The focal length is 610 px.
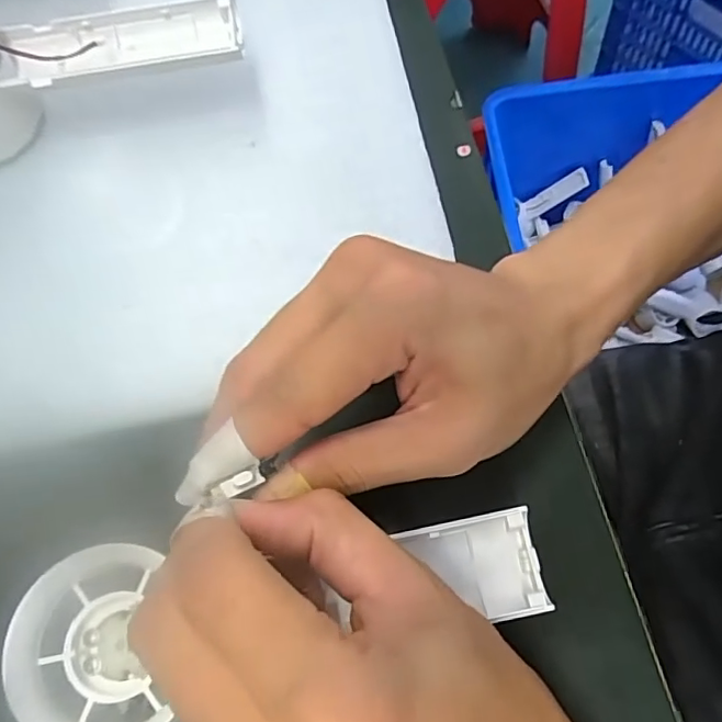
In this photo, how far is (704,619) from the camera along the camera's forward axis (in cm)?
34.1

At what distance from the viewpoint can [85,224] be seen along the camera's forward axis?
293 millimetres

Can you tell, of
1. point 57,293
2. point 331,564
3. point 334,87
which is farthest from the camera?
point 334,87

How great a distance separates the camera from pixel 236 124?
1.002 feet

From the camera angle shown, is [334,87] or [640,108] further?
[640,108]

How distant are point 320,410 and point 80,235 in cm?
18.0

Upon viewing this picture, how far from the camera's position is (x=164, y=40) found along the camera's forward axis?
306 millimetres

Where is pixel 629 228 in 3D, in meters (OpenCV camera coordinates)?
(0.105, -0.049, 0.239)

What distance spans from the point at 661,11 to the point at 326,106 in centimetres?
104.6

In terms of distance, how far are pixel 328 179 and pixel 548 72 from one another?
0.993 meters

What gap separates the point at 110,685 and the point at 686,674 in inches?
13.06

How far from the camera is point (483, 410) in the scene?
17.6 cm

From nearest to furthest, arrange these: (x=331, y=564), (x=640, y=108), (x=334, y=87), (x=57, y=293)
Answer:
(x=331, y=564) → (x=57, y=293) → (x=334, y=87) → (x=640, y=108)

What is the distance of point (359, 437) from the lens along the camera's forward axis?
18.2 centimetres

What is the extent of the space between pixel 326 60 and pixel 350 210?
8.4cm

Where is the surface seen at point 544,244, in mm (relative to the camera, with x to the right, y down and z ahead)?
(74, -44, 245)

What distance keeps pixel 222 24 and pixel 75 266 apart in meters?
0.128

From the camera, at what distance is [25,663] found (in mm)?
170

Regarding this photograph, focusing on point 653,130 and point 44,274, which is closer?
point 44,274

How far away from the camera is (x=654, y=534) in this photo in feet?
1.230

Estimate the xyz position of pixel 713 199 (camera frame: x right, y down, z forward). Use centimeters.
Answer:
(15.0, -6.6, 25.9)

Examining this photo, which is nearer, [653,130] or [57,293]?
[57,293]

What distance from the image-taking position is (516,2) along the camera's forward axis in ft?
4.377
